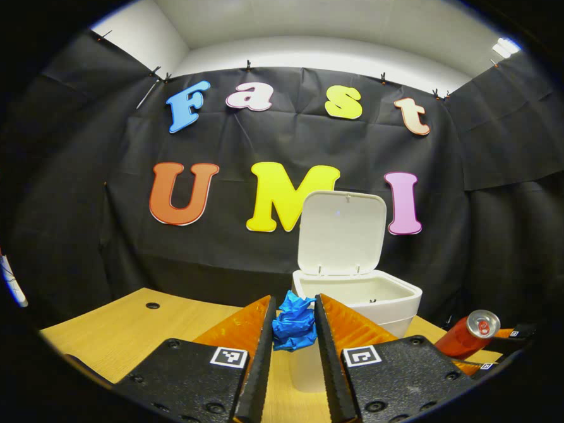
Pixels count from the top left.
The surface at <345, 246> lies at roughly 404 millimeters from the camera.
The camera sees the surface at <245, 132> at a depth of 784 millimeters.
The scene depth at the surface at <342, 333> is 83 millimeters.
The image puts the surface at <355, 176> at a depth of 782 millimeters.
